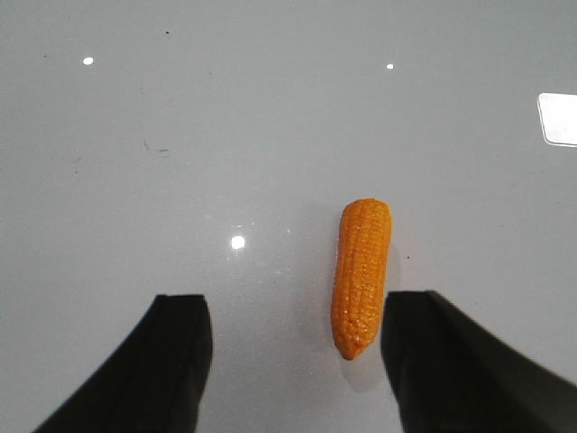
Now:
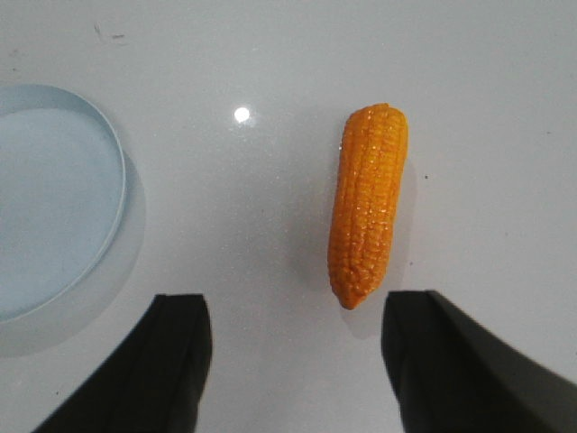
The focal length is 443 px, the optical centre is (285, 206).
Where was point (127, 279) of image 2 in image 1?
hidden
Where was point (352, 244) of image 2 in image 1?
[350, 301]
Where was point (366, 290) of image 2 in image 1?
[363, 342]
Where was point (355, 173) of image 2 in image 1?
[351, 246]
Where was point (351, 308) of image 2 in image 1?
[351, 358]
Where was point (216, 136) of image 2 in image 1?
[236, 224]
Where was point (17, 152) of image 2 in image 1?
[69, 234]
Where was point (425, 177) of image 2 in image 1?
[408, 257]
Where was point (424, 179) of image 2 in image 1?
[406, 259]
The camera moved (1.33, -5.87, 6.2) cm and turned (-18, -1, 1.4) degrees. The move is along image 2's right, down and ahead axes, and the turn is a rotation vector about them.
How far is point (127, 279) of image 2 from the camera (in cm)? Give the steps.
Match in image 1: hidden, so can't triangulate
Estimated depth ~ 31.5 cm
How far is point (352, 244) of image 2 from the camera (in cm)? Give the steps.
Match in image 1: (350, 301)
Lens distortion: small
With the camera's turn undone = (350, 301) rotated by (18, 1, -1.4) degrees = (357, 159)
Shift in y = 159 - 244 = -85 px
Pixels from centre = 159 - 206 = -47 px
Depth = (focal length * move down - pixels from centre * move ahead) / shift = (443 * (-5.87) - (-47) * 6.2) / (-85) = (-2600.41 - (-291.4)) / (-85) = -2309.01 / (-85) = 27.2 cm
